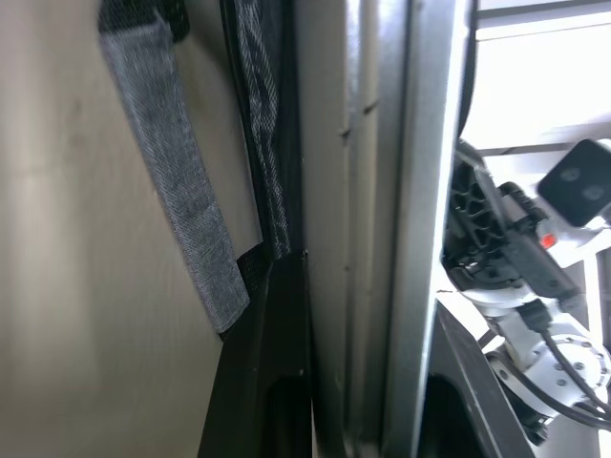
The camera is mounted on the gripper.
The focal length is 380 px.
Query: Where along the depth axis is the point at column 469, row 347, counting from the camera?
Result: It's roughly 6.9 centimeters from the lens.
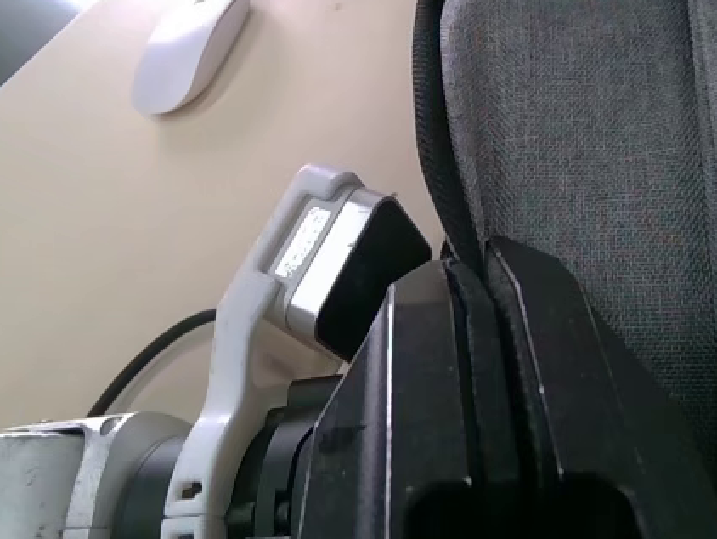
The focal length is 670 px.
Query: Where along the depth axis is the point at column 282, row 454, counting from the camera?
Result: It's roughly 13.5 centimeters from the lens.
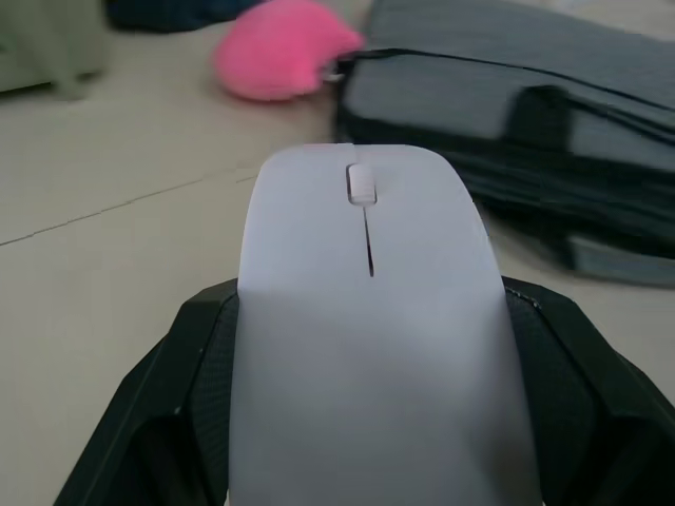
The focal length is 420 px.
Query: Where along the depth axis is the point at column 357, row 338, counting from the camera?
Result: It's roughly 7.9 centimeters from the lens.
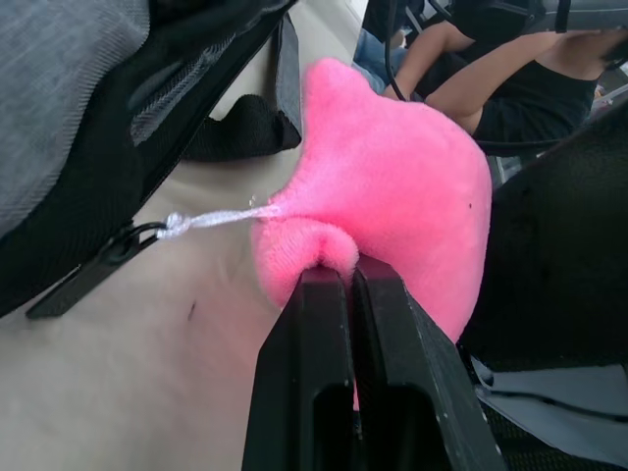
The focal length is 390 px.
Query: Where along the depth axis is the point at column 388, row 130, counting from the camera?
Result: It's roughly 9.6 centimeters from the lens.
